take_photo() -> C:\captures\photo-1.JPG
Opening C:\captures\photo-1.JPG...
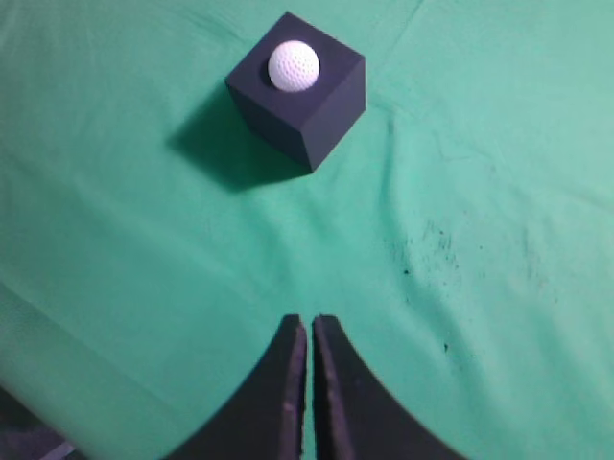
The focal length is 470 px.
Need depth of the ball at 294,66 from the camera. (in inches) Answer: 14.0
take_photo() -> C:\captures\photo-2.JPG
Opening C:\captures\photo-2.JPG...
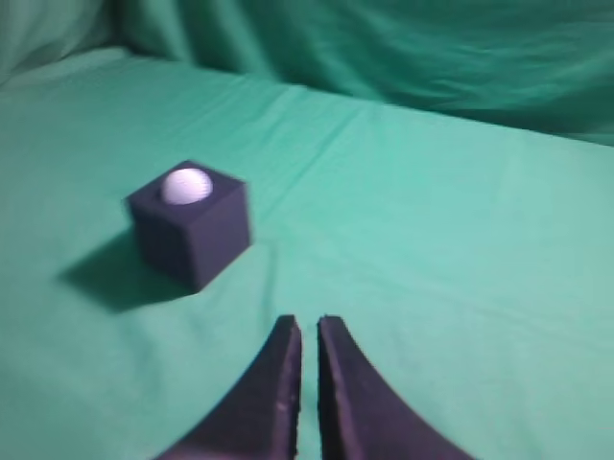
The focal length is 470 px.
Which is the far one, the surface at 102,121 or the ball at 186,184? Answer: surface at 102,121
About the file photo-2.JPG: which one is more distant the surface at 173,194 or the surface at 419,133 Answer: surface at 419,133
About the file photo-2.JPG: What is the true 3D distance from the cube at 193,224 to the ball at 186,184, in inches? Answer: 1.6
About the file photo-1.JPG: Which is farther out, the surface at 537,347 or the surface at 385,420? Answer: surface at 537,347
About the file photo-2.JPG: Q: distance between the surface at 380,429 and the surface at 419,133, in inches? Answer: 24.6
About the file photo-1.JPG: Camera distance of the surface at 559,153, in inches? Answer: 15.9
